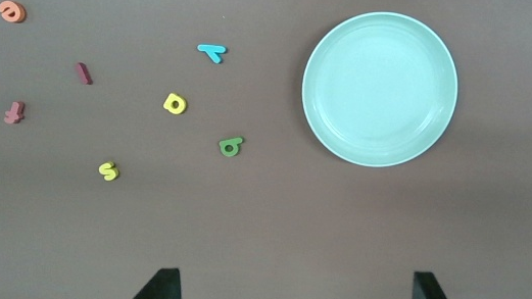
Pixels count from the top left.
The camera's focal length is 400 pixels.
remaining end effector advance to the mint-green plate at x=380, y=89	37cm
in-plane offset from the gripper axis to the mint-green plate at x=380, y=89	Right by 9cm, up by 8cm
